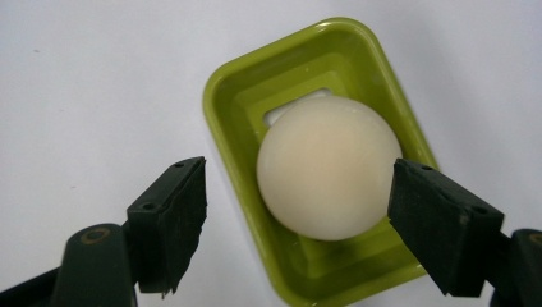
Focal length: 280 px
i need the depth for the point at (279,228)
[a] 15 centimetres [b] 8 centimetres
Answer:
[a]
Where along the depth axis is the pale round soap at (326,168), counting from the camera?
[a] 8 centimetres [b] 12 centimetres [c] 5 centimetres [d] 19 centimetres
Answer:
[b]
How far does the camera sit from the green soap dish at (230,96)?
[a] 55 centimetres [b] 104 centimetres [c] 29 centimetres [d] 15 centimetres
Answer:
[d]
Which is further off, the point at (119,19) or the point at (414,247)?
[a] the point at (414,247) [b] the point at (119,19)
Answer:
[b]
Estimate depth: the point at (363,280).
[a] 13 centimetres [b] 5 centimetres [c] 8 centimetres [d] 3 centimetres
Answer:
[a]
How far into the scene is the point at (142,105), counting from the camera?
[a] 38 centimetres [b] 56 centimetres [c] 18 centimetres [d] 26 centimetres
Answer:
[c]
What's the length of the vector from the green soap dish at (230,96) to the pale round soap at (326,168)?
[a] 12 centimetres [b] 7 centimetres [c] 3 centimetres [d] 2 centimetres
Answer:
[b]
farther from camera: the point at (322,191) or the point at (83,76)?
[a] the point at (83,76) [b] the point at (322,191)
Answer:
[a]
